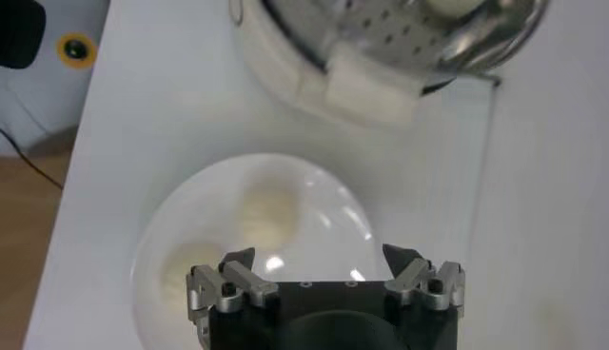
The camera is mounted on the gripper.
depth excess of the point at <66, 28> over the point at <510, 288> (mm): 237
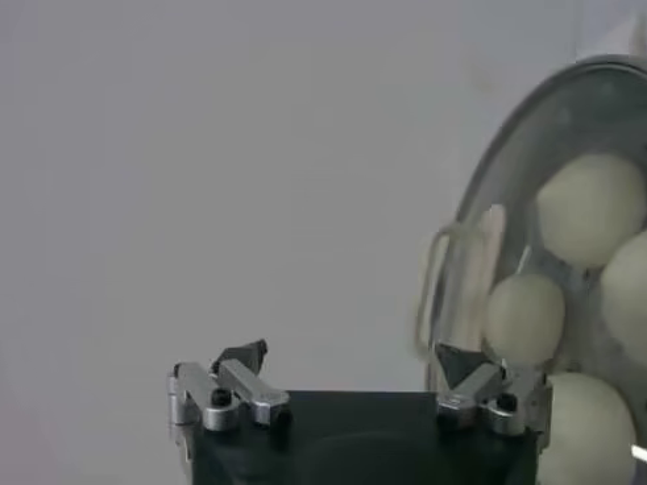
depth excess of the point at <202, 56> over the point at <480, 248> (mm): 246
